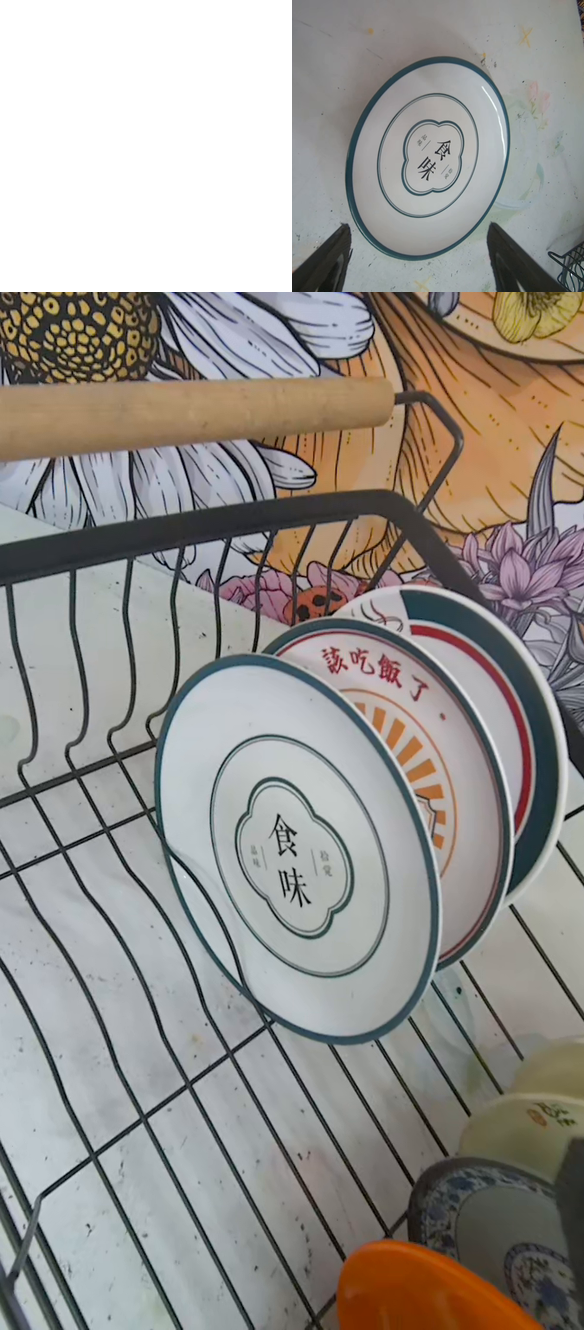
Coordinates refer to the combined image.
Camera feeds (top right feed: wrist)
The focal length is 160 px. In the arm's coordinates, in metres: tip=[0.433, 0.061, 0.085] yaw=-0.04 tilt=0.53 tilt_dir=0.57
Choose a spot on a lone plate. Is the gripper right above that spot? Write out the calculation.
Lone plate: at (427, 156)
Going straight down, the gripper lands at: (390, 191)
Gap right in the picture: about 0.039 m
Gap up in the picture: about 0.025 m
Picture right, in the arm's axes = (cos(yaw), sin(yaw)) = (cos(-0.04), sin(-0.04)) = (0.999, -0.040)
Picture up, in the arm's axes = (-sin(yaw), cos(yaw)) = (0.040, 0.999)
Move = gap right * picture right + gap up * picture up = 0.039 * (0.999, -0.040) + 0.025 * (0.040, 0.999) = (0.040, 0.023) m
Goal = tip + move = (0.433, 0.061) + (0.040, 0.023) = (0.473, 0.084) m
Length of the move = sqrt(0.040^2 + 0.023^2) = 0.046 m
Lined up (within 0.02 m)? 0.046 >= 0.02, so no
